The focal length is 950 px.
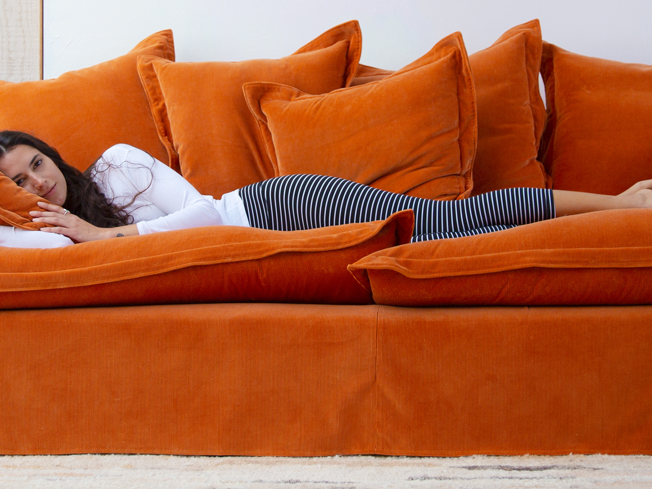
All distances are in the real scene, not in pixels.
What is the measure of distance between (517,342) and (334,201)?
23.3 inches

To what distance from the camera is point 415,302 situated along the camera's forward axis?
1.95m

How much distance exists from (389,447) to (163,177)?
36.6 inches

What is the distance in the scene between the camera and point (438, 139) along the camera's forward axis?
2.40 metres

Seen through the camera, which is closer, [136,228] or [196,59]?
[136,228]

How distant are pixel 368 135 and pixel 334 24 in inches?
26.2

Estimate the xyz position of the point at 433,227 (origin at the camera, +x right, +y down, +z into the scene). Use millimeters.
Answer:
(246, -41, 2192)

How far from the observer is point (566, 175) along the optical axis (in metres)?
2.58

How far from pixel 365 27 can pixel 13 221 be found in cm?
131

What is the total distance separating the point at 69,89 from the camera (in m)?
2.66

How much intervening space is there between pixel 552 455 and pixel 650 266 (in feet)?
1.38

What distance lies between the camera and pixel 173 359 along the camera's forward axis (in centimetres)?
196

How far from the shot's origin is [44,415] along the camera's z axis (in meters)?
1.99

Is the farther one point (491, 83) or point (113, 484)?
point (491, 83)

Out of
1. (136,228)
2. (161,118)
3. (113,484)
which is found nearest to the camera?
(113,484)

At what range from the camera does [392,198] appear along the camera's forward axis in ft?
7.47

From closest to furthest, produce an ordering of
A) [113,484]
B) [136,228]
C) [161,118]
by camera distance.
[113,484] < [136,228] < [161,118]

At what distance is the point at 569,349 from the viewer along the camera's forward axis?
1911 mm

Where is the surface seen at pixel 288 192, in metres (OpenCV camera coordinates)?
(-0.09, -0.13, 2.34)

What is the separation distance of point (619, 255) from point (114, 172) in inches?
50.4

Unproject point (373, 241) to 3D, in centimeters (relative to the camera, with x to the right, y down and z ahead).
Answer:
(10, -1, 197)

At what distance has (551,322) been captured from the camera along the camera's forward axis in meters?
1.91
